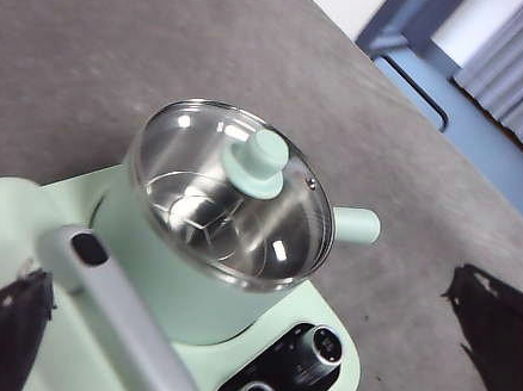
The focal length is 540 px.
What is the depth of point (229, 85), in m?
0.721
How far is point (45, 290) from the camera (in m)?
0.121
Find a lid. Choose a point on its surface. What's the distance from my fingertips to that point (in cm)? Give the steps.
Where the fingertips would meet: pixel (258, 284), depth ≈ 12.3 cm
Lid: pixel (242, 224), depth ≈ 39.8 cm
Ahead = object depth − fingertip depth = 39.8 − 12.3 = 27.5 cm
Right of the fingertips ≈ -0.9 cm
Down from the fingertips ≈ 2.2 cm
Total distance = √(ahead² + right² + down²) = √(27.5² + (-0.9)² + 2.2²) = 27.6 cm
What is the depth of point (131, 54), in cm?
65.6
